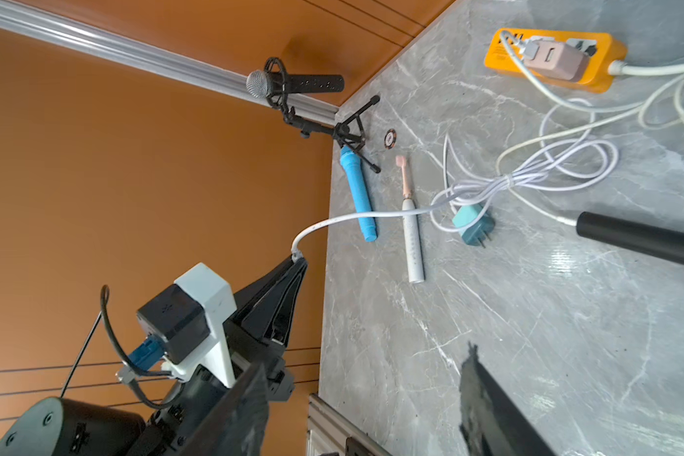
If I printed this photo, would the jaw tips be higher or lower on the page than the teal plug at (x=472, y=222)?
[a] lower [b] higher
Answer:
[a] lower
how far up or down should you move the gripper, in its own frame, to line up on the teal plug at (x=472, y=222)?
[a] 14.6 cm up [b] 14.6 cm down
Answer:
[b] 14.6 cm down
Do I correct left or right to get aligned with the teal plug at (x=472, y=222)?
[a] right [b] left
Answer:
[a] right
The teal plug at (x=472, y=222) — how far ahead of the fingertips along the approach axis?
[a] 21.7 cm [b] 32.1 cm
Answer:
[b] 32.1 cm
